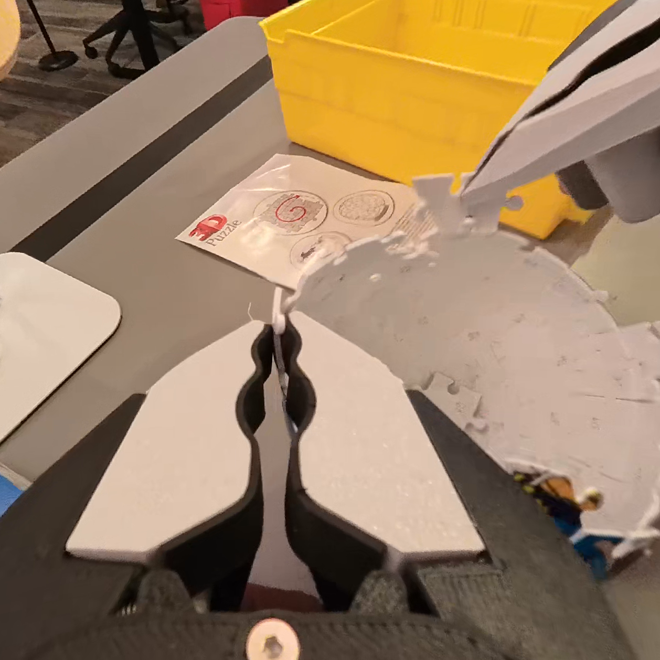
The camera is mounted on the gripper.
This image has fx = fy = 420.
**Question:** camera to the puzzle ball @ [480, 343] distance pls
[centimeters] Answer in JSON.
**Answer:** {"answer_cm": 18.7}

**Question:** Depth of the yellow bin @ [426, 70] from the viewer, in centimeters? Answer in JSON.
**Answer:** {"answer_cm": 30.6}

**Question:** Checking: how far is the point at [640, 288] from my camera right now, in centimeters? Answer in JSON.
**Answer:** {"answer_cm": 31.3}

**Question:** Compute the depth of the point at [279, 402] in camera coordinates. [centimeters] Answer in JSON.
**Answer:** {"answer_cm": 25.6}

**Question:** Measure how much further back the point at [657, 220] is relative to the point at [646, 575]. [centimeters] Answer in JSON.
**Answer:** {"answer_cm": 15.3}

